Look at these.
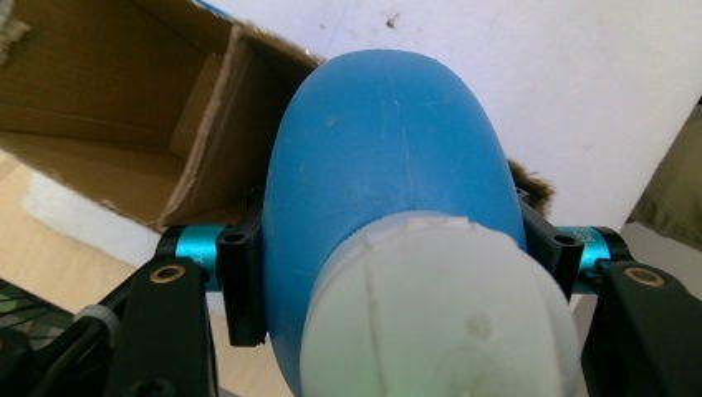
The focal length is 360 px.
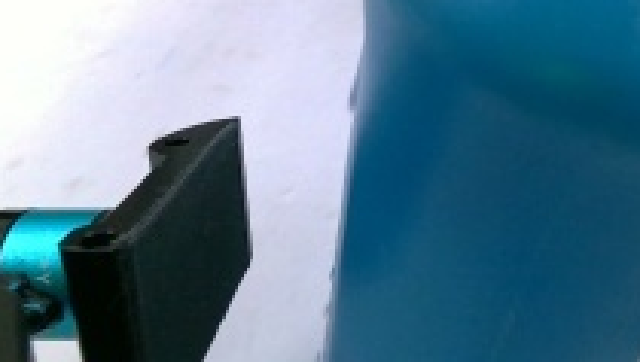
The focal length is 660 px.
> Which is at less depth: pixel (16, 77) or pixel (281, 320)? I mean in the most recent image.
Pixel (281, 320).
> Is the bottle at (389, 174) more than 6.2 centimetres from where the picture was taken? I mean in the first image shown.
Yes.
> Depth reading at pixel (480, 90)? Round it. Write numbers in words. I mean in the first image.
Thirty centimetres.
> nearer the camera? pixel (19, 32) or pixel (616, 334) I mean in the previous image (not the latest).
Pixel (616, 334).
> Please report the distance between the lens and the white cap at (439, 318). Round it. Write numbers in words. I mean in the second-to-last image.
Six centimetres.
